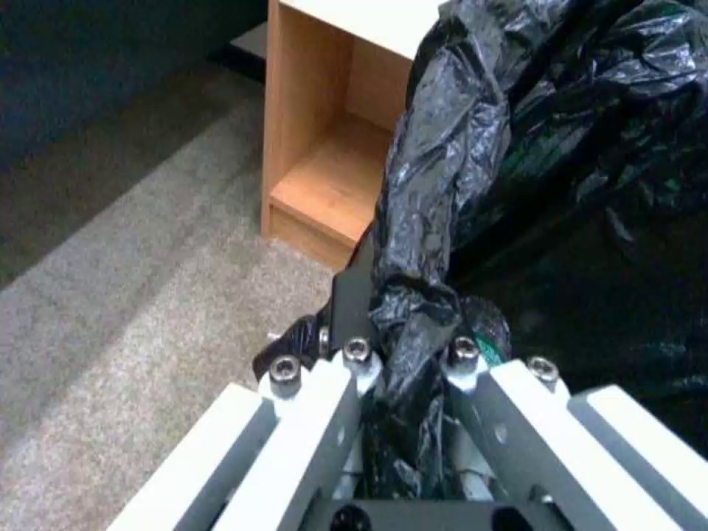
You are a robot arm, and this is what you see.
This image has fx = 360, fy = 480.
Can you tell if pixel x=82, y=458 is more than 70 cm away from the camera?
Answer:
no
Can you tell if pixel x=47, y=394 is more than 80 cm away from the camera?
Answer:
no
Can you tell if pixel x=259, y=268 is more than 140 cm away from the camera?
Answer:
no
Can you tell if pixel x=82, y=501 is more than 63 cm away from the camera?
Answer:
no
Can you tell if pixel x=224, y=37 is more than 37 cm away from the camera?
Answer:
yes
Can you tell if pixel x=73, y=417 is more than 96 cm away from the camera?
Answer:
no
